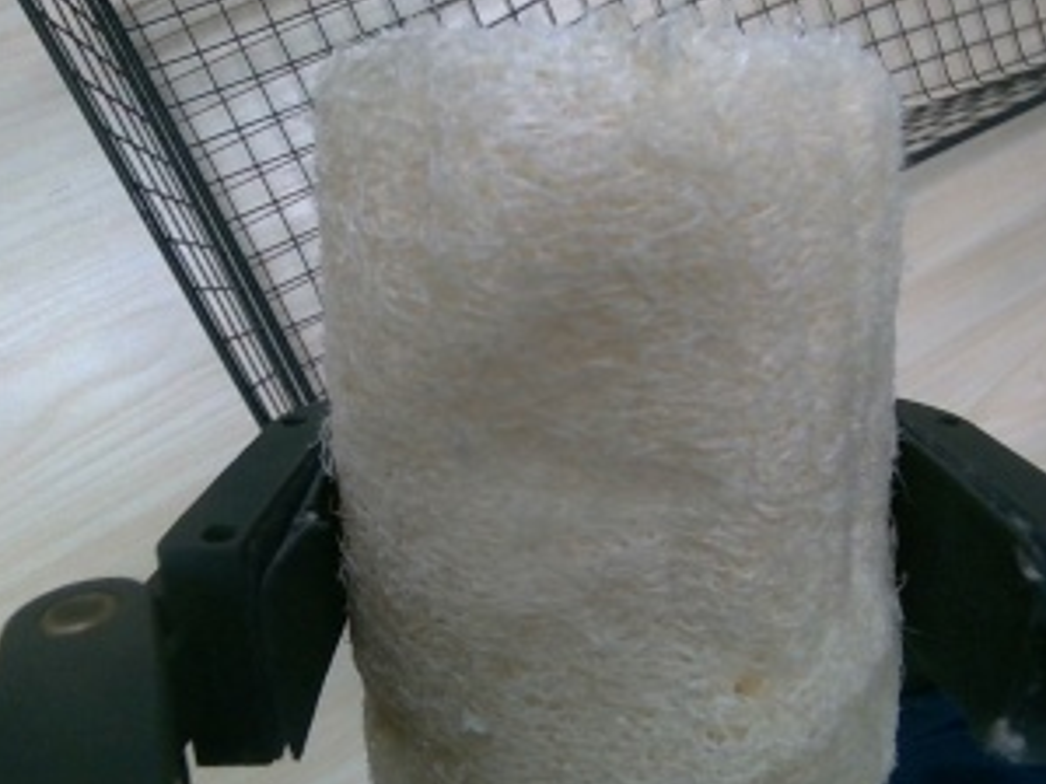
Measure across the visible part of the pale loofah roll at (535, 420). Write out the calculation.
Real span ~ 5.6 cm
Edge pixels: (334, 420), (890, 420)
Span in pixels = 890 - 334 = 556 px
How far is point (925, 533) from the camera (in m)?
0.082
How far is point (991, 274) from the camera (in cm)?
32.0
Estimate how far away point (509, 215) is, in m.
0.061
